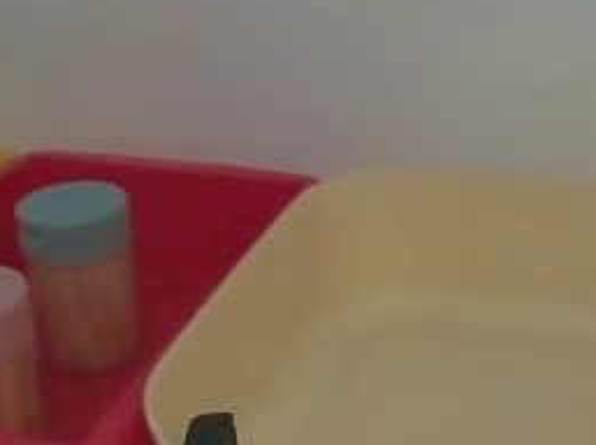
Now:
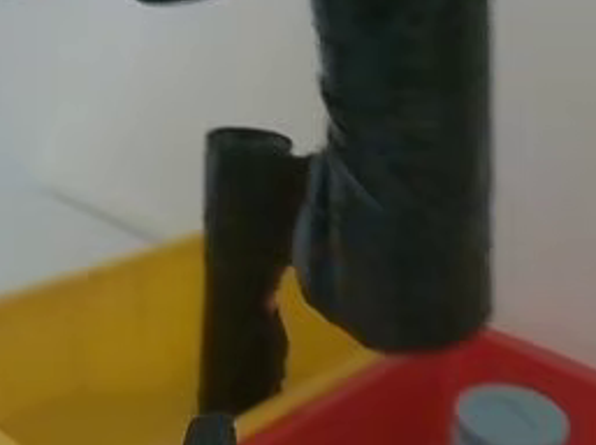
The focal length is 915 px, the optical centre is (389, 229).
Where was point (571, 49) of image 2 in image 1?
out of view
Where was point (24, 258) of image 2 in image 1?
out of view
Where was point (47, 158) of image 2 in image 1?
out of view
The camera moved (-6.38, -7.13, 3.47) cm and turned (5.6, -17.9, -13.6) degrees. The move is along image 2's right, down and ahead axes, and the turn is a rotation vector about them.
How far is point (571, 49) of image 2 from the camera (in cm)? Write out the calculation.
In image 1: out of view, so can't triangulate
Depth ≈ 51.4 cm
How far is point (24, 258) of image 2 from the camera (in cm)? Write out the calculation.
In image 1: out of view, so can't triangulate
Depth ≈ 67.4 cm
